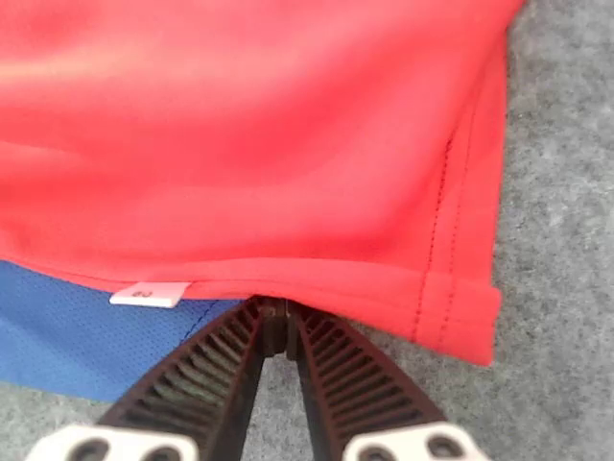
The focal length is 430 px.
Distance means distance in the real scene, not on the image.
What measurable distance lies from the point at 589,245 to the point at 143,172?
5.63 inches

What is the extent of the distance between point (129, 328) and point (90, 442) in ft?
0.23

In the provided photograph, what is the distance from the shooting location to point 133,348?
13.4cm

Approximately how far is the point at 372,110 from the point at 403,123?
0.01m

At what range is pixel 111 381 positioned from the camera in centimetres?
13.3

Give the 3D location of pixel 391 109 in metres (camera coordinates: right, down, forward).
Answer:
(0.024, -0.038, 0.135)

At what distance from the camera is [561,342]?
0.13 metres

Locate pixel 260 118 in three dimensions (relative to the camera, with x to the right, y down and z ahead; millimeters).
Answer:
(-17, -34, 132)

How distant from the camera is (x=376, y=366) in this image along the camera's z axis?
9.4cm

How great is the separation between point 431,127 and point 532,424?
0.313 feet

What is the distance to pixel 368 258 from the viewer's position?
0.13 m

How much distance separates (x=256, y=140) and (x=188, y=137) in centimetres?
2.1

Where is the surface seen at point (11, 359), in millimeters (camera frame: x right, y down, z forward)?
(-98, 41, 138)

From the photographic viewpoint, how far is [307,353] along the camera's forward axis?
0.10 meters

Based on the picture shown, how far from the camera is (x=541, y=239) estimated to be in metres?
0.14

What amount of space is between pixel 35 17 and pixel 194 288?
0.352ft

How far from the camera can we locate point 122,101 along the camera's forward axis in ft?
0.44

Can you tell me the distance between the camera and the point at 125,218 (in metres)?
0.14
